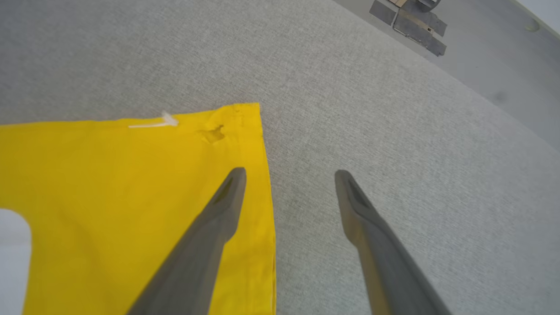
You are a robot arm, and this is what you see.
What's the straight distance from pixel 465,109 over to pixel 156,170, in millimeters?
272 mm

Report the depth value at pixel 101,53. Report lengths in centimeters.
15.1 cm

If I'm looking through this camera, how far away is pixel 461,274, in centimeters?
18.0 cm

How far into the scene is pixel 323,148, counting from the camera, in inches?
6.8 in

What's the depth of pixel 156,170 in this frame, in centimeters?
14.4 cm

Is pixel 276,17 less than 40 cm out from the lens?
yes

